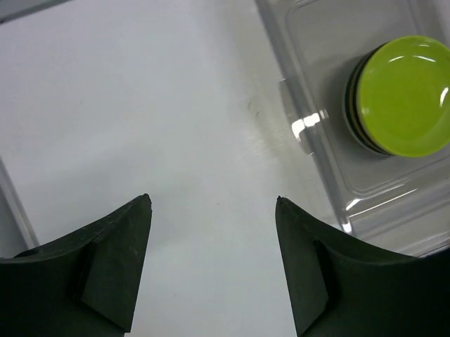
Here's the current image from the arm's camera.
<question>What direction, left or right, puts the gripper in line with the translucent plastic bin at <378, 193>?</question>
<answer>right</answer>
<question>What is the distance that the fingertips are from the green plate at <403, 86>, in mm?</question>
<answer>326</answer>
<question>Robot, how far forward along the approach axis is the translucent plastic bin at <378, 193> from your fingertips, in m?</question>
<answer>0.154</answer>
